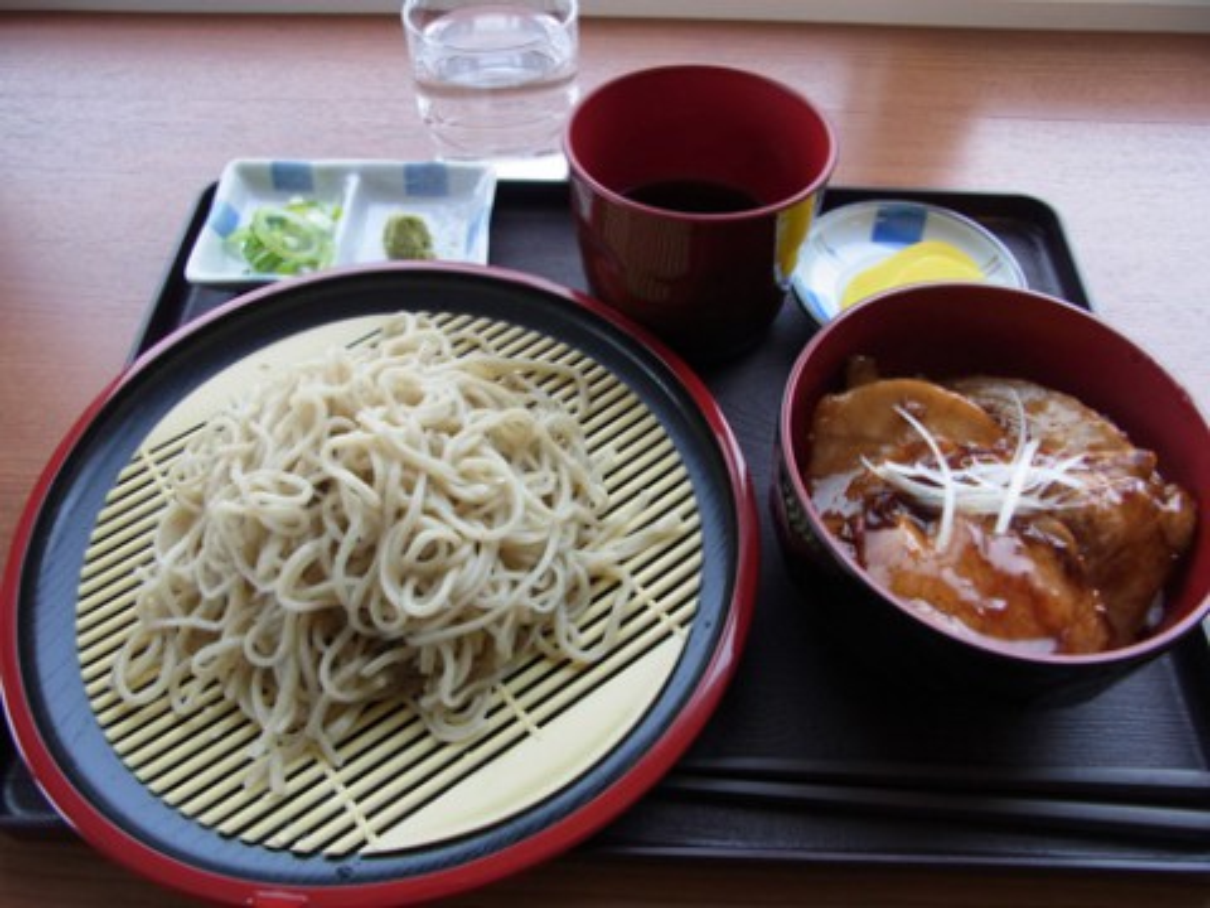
I need to know: is the small white bowl seen at (356,205) over 120 centimetres from the camera? Return a boolean. false
I'd like the distance from the camera to the chopped green onion. I need it in centimetres. 49.2 centimetres
What's the camera depth reading for the bamboo strainer mat, in centimetres? 36.0 centimetres
Work out whether the cold soba noodle pile seen at (381,543) or the dipping sauce cup is the more distant one. the dipping sauce cup
How far away does the spot at (754,366) sit from the point where this was shot, in centimetres? 45.6 centimetres
